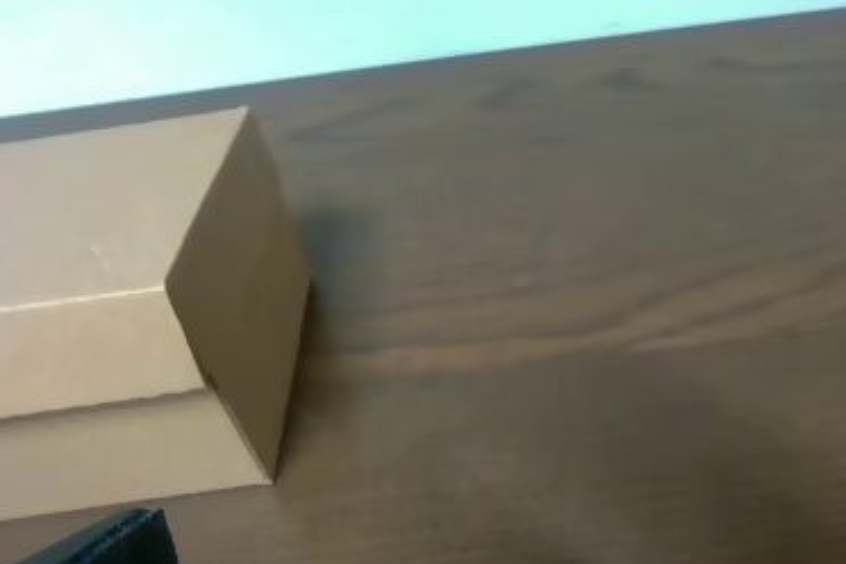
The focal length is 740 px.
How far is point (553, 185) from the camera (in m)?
0.440
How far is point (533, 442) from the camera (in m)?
0.299
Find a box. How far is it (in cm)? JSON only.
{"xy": [55, 283], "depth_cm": 23.2}
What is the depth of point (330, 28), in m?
0.584
